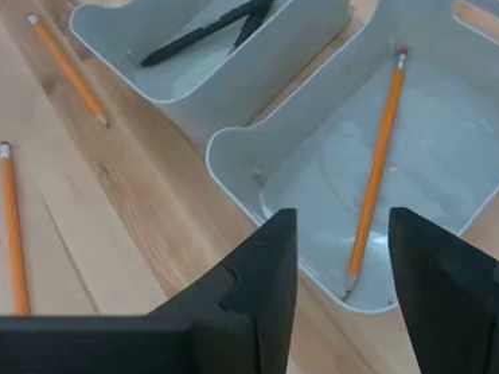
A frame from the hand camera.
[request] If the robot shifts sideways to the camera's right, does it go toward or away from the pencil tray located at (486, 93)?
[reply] toward
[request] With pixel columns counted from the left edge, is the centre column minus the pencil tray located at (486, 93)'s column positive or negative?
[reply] negative
